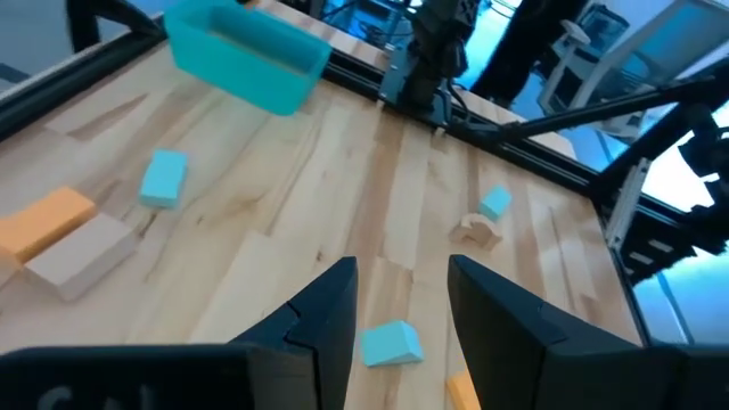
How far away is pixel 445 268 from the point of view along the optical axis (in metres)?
0.427

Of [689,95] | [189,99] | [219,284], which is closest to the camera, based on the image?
[219,284]

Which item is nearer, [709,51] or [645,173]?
[645,173]

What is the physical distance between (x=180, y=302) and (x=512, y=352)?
29.5 centimetres

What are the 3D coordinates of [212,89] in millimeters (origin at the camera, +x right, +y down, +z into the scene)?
(-202, -155, 476)

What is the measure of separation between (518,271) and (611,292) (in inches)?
6.17

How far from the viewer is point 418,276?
0.404m

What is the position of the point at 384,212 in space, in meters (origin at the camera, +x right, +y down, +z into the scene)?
(0.020, 0.004, 0.448)

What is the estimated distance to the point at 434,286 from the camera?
403 millimetres

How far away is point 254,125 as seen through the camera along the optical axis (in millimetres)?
462

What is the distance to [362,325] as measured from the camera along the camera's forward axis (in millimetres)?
344

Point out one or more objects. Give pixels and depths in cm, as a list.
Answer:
- light blue block [390, 343]: 32.0 cm

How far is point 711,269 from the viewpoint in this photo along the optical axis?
2.356m

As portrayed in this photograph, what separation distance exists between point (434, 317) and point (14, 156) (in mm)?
416

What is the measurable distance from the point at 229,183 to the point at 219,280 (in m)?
0.115

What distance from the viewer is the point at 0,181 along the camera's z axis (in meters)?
0.305

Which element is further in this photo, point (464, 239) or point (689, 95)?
point (689, 95)

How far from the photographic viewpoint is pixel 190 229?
34.1cm
